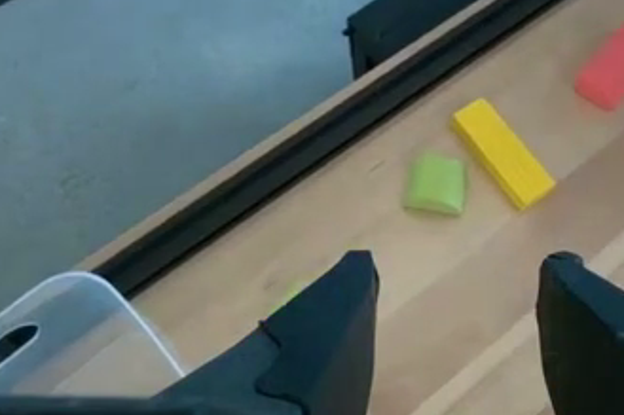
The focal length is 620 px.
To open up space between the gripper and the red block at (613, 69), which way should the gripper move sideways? left
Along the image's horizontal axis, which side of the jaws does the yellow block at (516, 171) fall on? right
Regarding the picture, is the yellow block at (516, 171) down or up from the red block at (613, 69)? down
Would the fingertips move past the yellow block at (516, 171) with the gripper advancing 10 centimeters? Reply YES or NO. NO
